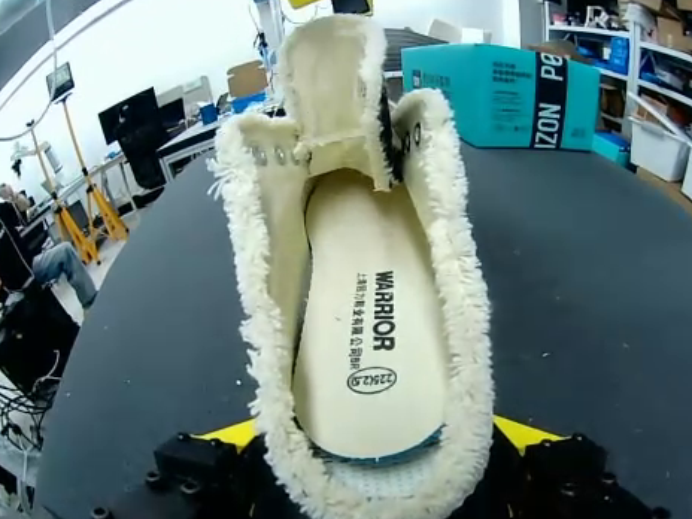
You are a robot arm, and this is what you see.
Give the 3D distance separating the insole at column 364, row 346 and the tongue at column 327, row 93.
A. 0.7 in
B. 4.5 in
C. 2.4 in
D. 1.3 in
B
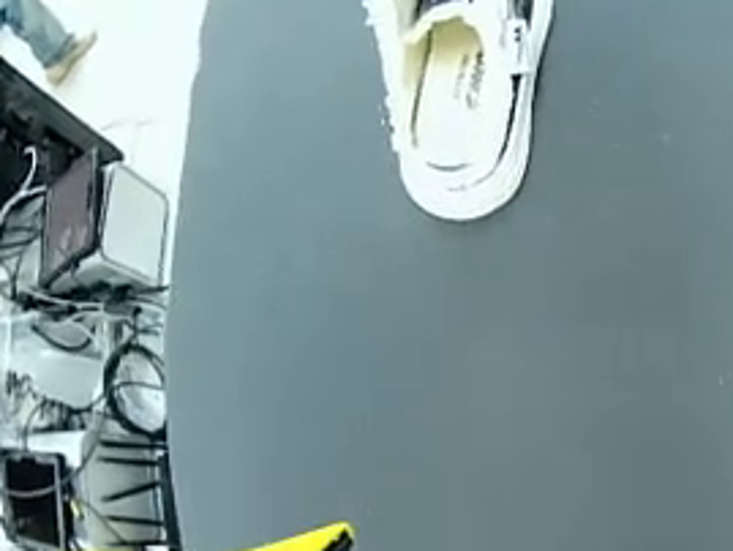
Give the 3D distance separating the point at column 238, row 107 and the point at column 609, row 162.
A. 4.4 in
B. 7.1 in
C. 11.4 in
C
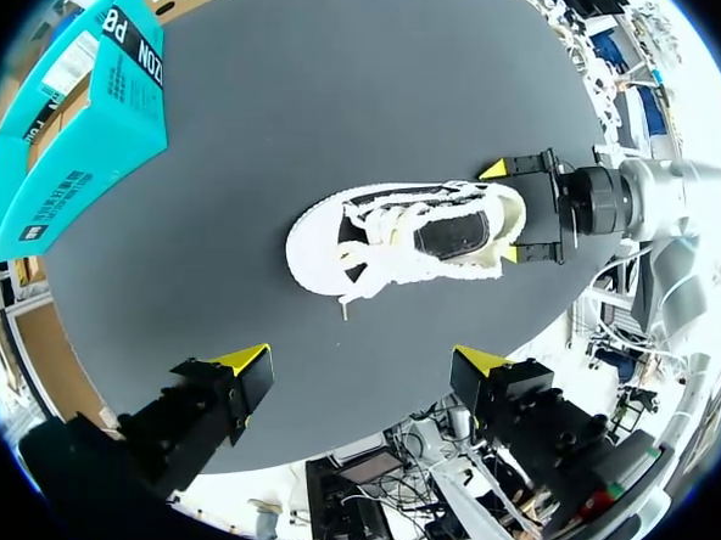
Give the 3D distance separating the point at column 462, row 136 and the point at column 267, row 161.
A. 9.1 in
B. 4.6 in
A
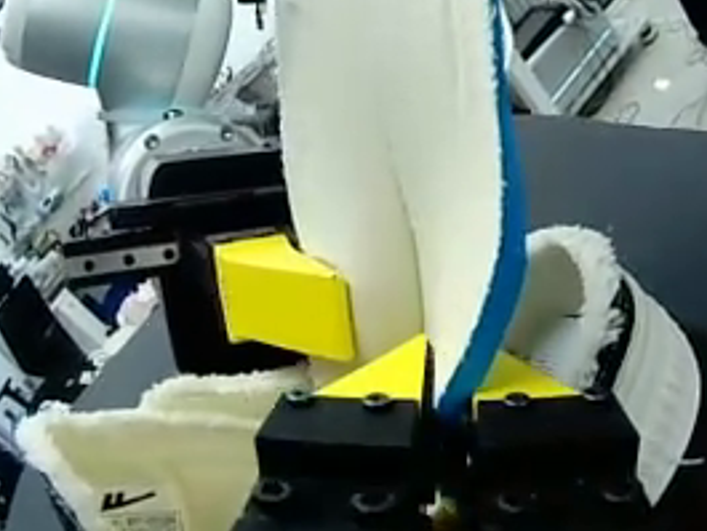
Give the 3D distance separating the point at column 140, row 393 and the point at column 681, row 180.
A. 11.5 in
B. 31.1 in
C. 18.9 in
C
